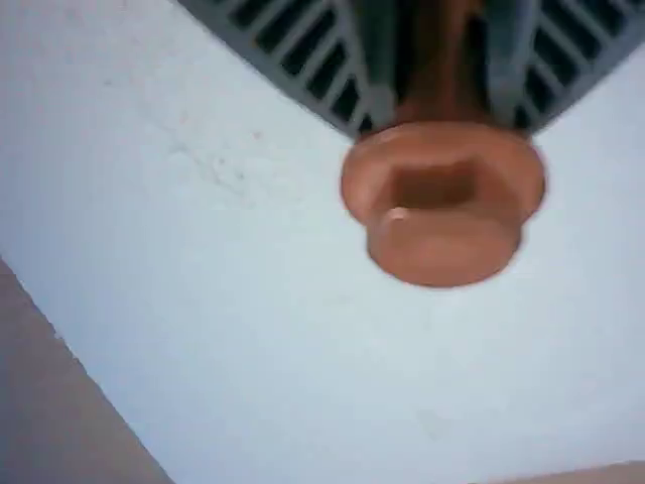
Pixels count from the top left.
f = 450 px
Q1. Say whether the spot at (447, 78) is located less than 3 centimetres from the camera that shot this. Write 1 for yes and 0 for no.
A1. 0

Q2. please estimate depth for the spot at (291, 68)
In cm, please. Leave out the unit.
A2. 6.6

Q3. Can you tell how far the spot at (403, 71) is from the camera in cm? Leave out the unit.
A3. 7.4

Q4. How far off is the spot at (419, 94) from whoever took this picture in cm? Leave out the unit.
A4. 7.1

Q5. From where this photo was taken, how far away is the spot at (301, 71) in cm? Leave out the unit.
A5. 6.7

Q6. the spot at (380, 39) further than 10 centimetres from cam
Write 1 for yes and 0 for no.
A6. 0

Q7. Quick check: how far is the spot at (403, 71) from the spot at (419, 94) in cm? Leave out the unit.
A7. 0.6

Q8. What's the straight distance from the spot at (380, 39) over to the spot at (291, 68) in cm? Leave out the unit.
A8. 1.3

